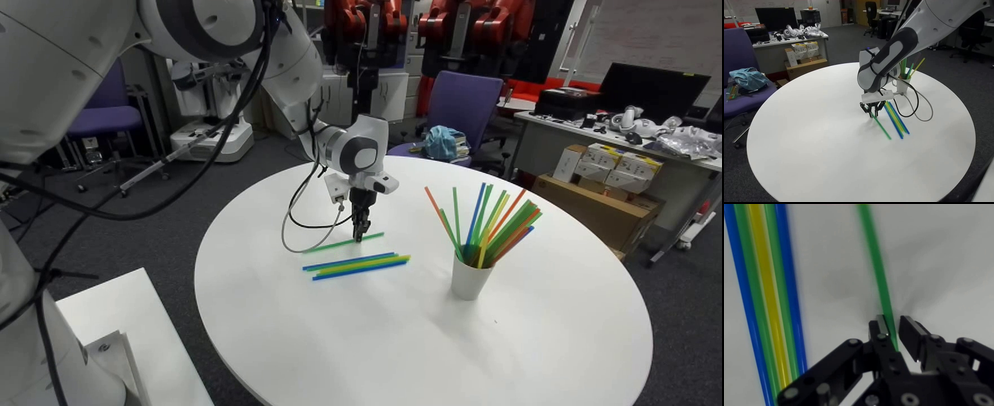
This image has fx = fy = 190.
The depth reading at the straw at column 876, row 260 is 0.16m.
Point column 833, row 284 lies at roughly 0.16m from the camera.
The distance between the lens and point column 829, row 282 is 0.16m.
